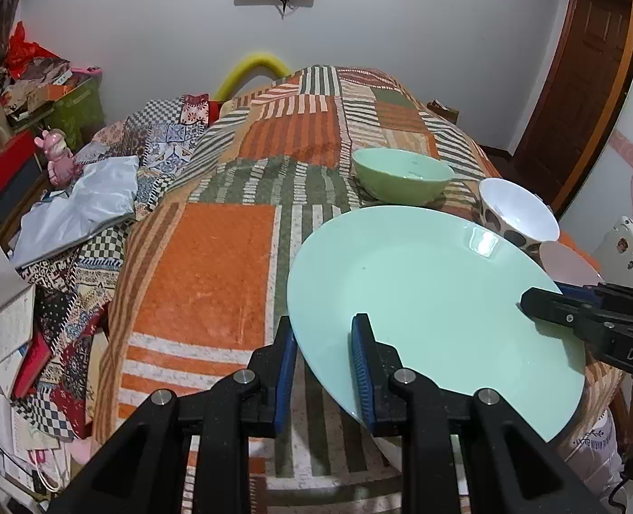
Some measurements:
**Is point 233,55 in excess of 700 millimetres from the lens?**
Yes.

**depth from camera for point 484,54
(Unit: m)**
1.266 metres.

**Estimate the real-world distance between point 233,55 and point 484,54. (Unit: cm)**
164.1 centimetres.

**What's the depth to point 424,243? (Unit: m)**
0.184 metres.

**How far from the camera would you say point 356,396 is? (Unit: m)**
0.094 metres.

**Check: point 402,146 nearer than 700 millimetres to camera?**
Yes.

